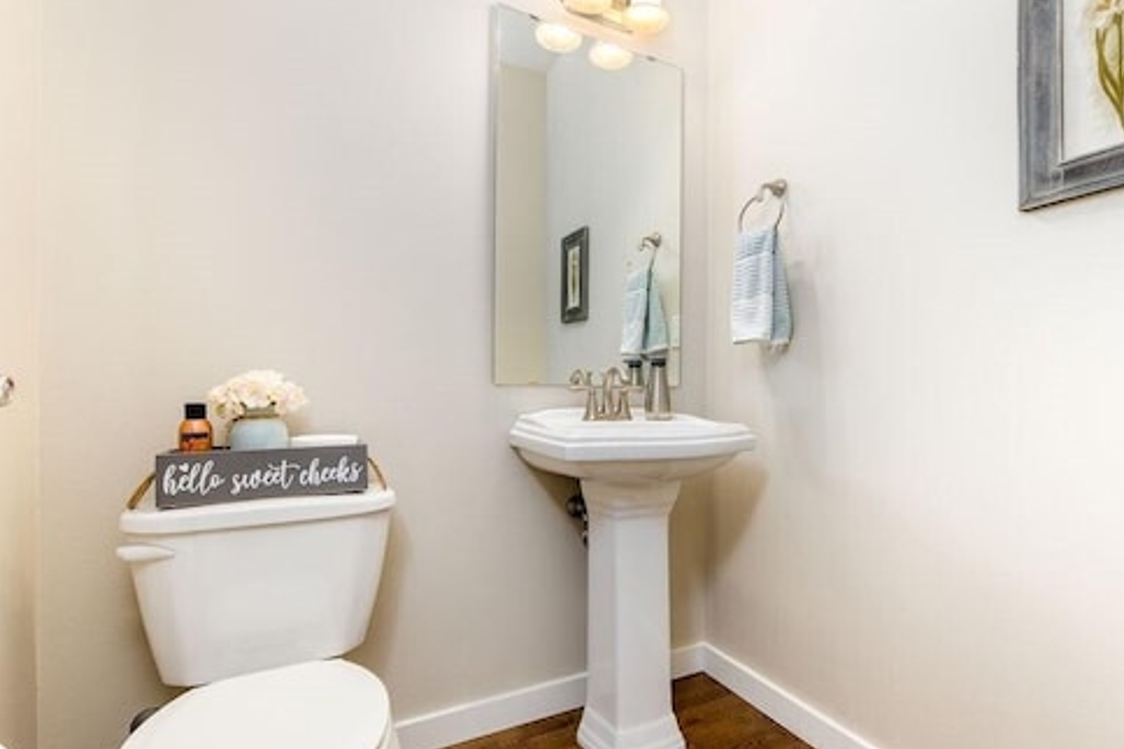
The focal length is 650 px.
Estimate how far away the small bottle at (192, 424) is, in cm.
127.4
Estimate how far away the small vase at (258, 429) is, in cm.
131.2
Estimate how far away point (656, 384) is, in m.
1.859
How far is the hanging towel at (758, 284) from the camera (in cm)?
170.8
